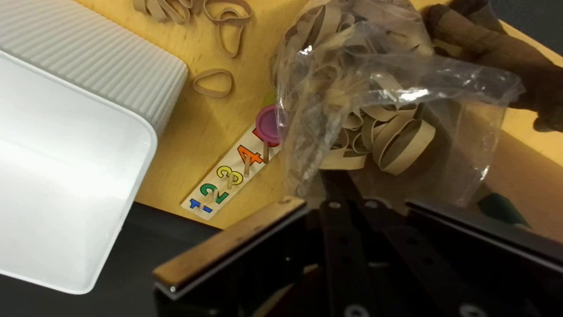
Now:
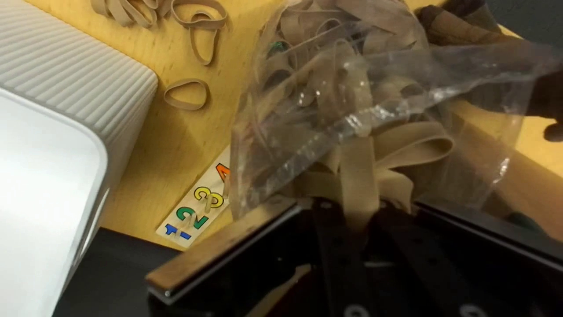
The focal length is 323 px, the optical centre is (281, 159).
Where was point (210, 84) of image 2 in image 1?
[234, 74]
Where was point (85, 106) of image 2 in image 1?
[137, 97]
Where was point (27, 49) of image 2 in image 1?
[85, 47]
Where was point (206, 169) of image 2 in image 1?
[228, 150]
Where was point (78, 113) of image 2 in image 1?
[134, 104]
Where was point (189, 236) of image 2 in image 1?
[210, 209]
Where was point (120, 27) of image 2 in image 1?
[156, 22]
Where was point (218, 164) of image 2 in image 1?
[239, 146]
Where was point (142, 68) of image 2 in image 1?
[175, 59]
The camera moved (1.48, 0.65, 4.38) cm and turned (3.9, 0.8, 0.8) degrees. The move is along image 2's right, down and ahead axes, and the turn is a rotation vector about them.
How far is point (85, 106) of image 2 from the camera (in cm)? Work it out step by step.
Match in image 1: (137, 97)
Lens distortion: small
With the camera's turn undone = (137, 97) rotated by (-3.9, -0.8, -0.8) degrees = (132, 121)
Shift in x = 132 - 85 = 47 px
Pixels from centre = 132 - 281 = -149 px
Depth = (focal length * move right - pixels from centre * move ahead) / shift = (323 * 1.48 - (-149) * 4.38) / 47 = (478.04 - (-652.62)) / 47 = 1130.66 / 47 = 24.1 cm
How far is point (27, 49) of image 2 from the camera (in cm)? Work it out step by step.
Match in image 1: (85, 47)
Lens distortion: small
With the camera's turn undone = (85, 47) rotated by (-3.9, -0.8, -0.8) degrees = (82, 73)
Shift in x = 82 - 27 = 55 px
Pixels from centre = 82 - 281 = -199 px
Depth = (focal length * move right - pixels from centre * move ahead) / shift = (323 * 1.48 - (-199) * 4.38) / 55 = (478.04 - (-871.62)) / 55 = 1349.66 / 55 = 24.5 cm
